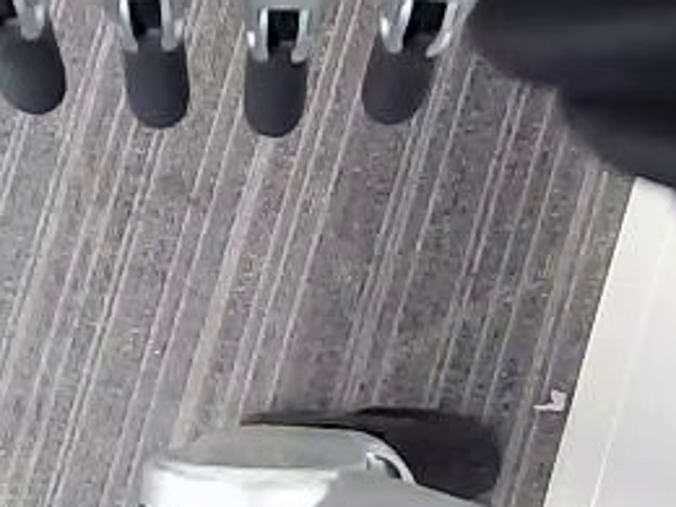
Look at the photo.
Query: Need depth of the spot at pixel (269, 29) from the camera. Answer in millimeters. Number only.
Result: 172
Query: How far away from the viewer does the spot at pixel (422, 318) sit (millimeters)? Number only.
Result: 598
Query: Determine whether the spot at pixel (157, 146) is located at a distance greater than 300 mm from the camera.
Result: yes
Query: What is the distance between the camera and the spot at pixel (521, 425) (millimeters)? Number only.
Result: 597
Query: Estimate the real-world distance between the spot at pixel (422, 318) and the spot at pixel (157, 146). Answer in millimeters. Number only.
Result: 243
